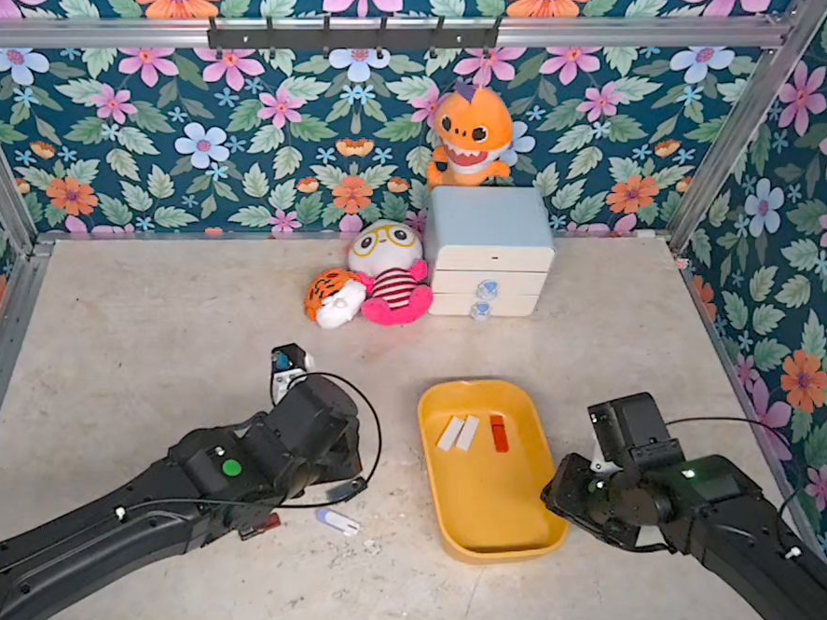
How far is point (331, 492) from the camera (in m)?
0.922
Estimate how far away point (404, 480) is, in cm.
93.9
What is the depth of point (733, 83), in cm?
102.9
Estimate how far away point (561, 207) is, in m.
1.221
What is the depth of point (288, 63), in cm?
101.1
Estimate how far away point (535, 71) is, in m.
1.020
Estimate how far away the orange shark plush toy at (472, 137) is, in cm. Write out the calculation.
Physical span ≈ 10.6 cm
Edge pixels: (435, 137), (509, 137)
Apparent span = 509 − 435 = 74 px
Focal length ≈ 680 px
Distance = focal length × physical span ÷ apparent span = 680 × 10.6 ÷ 74 = 97.4 cm
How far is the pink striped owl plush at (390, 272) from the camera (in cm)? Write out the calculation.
Physical span ≈ 18.5 cm
Edge pixels: (379, 219), (401, 326)
Apparent span = √((401 − 379)² + (326 − 219)²) = 109 px
Distance = focal length × physical span ÷ apparent span = 680 × 18.5 ÷ 109 = 115.4 cm
